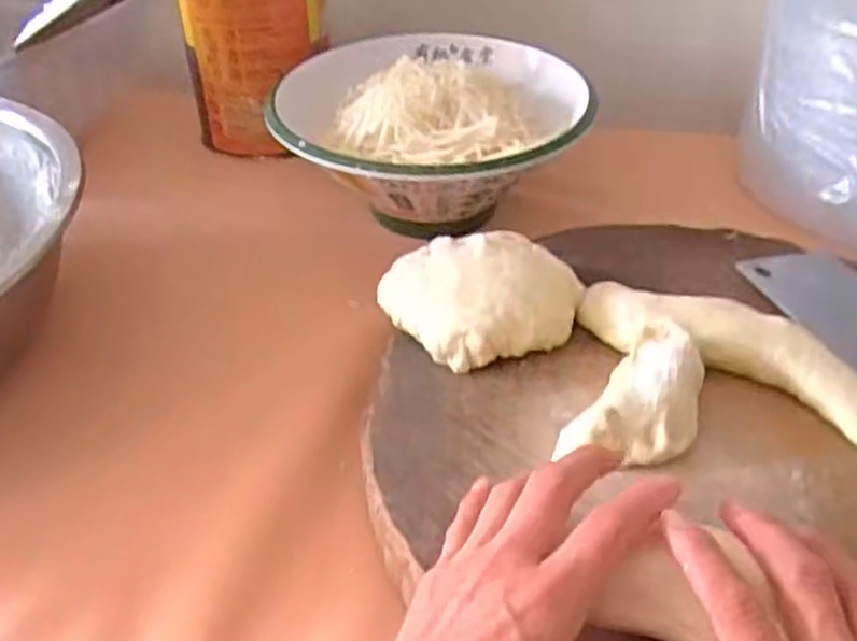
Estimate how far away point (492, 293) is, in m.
0.463
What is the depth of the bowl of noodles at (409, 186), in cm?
63.6
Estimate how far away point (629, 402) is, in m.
0.395
